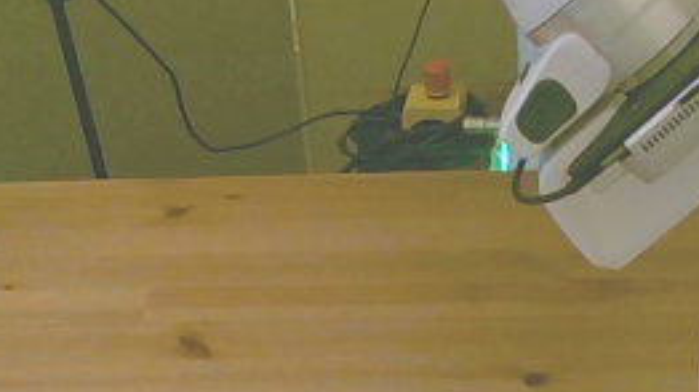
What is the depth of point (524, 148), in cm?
52.1
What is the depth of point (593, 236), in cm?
54.7
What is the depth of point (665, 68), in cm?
50.1
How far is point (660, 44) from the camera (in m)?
0.482
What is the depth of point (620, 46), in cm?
48.5
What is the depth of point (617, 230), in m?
0.545
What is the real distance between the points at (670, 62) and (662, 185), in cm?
6.3
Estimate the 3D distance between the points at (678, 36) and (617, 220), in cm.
9.9
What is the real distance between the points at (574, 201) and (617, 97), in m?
0.057
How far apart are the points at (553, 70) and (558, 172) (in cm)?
5.5
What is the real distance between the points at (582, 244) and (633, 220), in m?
0.028
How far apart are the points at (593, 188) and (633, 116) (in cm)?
4.3
